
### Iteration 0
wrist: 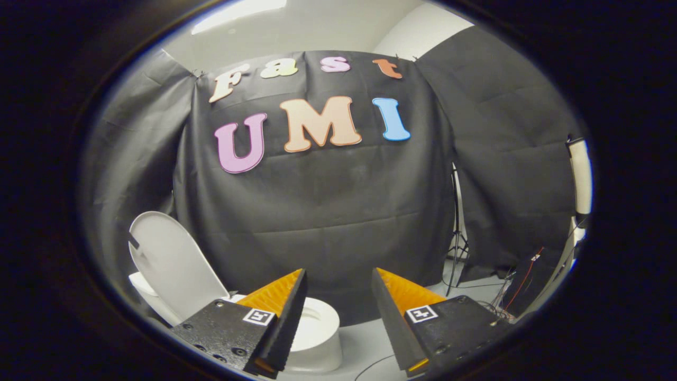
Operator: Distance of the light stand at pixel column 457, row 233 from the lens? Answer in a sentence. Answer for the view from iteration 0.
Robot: Along the camera's viewing axis, the light stand at pixel column 457, row 233 is 97.0 centimeters out.
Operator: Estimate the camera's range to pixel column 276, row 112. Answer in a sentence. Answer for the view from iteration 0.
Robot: The z-distance from the camera to pixel column 276, row 112 is 69.1 centimeters.

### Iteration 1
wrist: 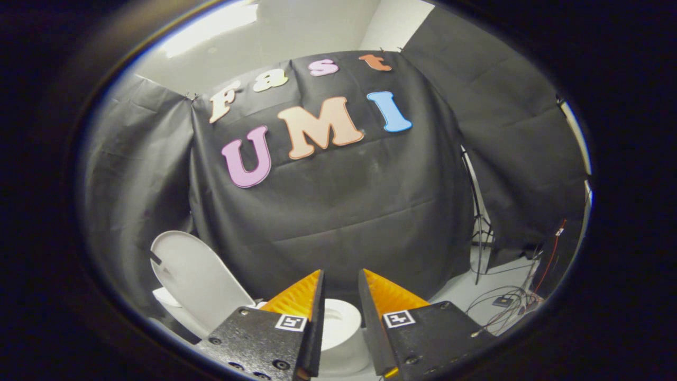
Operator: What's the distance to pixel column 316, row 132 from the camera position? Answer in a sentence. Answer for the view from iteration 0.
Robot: From where the picture was taken, pixel column 316, row 132 is about 71.6 centimeters away.
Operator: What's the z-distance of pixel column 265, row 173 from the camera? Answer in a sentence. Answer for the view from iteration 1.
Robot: The estimated depth of pixel column 265, row 173 from the camera is 72.1 centimeters.
